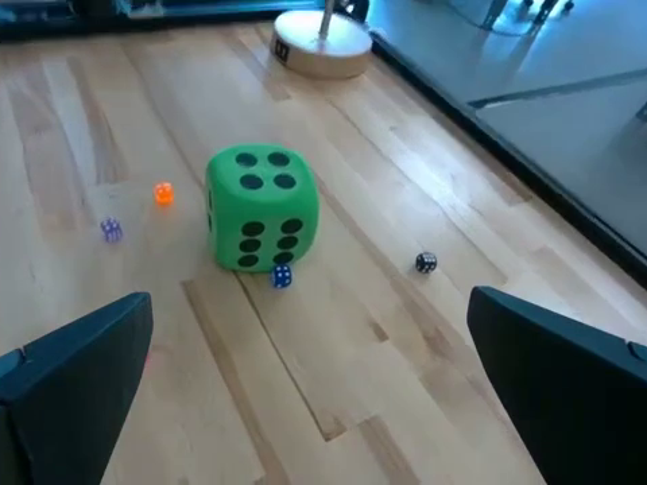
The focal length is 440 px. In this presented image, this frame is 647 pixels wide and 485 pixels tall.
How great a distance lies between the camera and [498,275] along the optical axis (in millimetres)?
423

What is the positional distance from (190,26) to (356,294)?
19.05 inches

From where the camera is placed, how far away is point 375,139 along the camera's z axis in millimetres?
526

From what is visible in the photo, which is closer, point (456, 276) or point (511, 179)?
point (456, 276)

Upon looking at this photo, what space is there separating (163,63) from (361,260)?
368 mm

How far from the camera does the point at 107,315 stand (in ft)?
0.277

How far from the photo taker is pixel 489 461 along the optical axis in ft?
1.009

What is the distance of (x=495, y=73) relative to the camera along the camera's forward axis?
9.490 ft

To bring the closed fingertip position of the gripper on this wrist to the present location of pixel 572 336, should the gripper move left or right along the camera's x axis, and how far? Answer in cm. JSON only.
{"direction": "right", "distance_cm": 4.5}

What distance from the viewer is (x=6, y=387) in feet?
0.189

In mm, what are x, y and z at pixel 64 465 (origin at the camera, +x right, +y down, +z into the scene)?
(-42, 36, 67)

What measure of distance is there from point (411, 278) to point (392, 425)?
0.134 m

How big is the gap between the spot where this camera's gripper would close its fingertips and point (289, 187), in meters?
0.221

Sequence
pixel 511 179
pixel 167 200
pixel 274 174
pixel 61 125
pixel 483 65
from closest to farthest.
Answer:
pixel 274 174, pixel 167 200, pixel 61 125, pixel 511 179, pixel 483 65

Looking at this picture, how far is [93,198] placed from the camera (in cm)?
37.5

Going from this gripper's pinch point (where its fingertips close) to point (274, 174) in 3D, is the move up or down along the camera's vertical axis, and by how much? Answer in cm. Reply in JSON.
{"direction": "up", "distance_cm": 6.9}

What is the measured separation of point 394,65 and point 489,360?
616 mm

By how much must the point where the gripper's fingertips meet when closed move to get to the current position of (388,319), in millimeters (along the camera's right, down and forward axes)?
(53, 45, 254)

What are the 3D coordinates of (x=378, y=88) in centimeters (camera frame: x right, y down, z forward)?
(7.3, -21.1, 60.7)

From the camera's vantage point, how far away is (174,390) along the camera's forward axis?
286 millimetres

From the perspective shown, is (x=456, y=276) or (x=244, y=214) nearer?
(x=244, y=214)

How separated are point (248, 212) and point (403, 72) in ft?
1.418

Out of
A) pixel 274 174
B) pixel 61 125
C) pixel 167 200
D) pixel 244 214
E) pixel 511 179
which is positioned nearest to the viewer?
pixel 244 214

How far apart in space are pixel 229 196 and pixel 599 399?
0.262 m

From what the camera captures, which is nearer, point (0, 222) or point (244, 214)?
point (244, 214)

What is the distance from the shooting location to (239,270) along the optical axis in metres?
0.349

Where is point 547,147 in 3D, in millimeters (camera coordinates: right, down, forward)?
(1175, -503, 2424)
